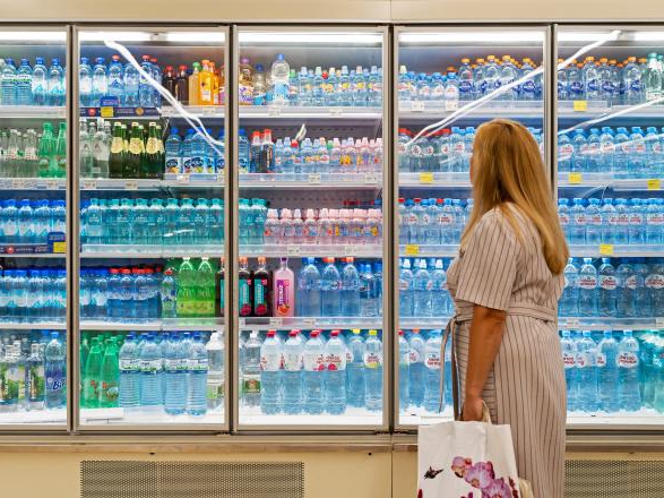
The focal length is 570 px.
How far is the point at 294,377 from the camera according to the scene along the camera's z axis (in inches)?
124

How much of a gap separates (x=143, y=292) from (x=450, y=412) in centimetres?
181

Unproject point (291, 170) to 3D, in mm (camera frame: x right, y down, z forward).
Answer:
(-231, -444, 3193)

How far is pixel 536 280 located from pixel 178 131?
6.99 feet

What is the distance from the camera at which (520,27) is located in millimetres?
2835

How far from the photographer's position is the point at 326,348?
315 cm

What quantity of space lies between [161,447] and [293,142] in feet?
5.66

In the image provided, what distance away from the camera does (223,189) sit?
316 cm

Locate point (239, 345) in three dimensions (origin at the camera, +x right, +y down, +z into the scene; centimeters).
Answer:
(-48, 50, 292)

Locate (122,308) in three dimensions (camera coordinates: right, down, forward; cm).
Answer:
(-116, 33, 312)

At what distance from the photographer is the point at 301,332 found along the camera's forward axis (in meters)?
3.29

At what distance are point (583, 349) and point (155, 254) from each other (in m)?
2.35

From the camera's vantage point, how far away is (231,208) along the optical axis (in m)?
2.78

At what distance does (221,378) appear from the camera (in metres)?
3.06

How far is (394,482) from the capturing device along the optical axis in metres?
2.70

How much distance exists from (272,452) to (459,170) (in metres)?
1.78

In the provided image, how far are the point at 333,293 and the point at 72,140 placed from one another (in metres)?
1.58

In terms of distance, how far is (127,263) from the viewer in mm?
3220
